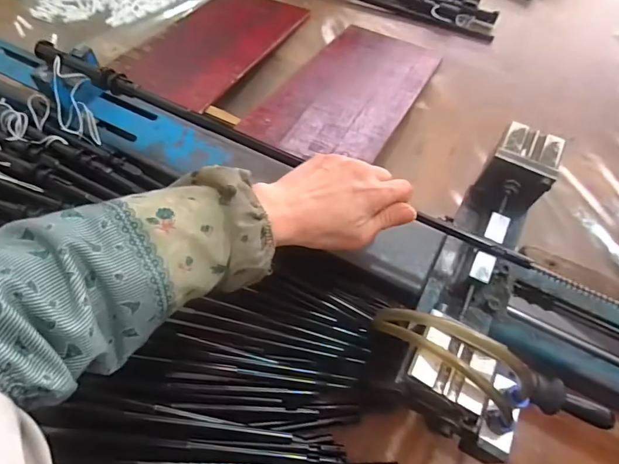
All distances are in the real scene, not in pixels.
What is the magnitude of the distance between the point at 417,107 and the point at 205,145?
0.350m

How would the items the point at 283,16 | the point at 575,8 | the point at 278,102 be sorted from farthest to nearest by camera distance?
the point at 575,8
the point at 283,16
the point at 278,102

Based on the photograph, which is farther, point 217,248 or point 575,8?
point 575,8

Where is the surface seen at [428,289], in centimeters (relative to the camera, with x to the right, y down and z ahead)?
(10.6, 5.1, 39.1)

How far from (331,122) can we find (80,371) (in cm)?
41.8

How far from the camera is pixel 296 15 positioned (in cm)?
68.8

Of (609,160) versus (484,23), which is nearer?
(609,160)

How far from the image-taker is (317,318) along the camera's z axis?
44.8 cm

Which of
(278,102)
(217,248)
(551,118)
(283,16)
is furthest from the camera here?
(283,16)

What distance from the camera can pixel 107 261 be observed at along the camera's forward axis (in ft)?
0.757

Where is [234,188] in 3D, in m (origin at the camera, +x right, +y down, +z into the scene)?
(-0.051, -0.030, 0.275)

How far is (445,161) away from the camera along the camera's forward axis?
1.941 feet

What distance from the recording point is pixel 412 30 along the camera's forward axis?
732 millimetres

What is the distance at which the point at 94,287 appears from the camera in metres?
0.232

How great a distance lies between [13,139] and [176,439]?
37.5cm

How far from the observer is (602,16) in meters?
0.764

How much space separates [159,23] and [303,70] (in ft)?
0.993

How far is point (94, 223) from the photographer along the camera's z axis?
9.26 inches

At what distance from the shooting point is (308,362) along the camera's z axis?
436 millimetres

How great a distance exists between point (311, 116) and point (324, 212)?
270 mm

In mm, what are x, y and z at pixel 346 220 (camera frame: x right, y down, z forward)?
(27, -9, 319)

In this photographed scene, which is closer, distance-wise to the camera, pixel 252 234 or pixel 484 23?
pixel 252 234

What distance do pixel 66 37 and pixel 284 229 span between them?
66.2cm
